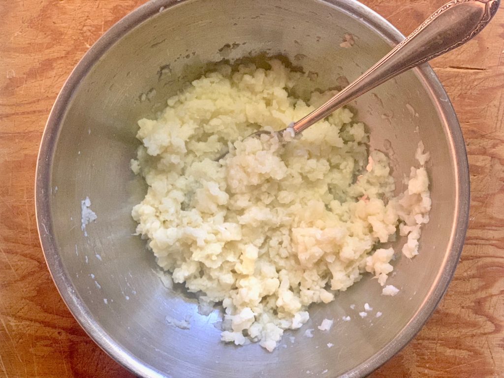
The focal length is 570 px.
Between the mashed cauliflower and the spot at pixel <45, 188>, what's closest to the camera?
The spot at pixel <45, 188>.
Depth estimate for the spot at pixel <98, 155>, please. No need to be exact.
31 centimetres.
What is the depth value of the spot at pixel <260, 86>? No need to be exact.
34 centimetres.
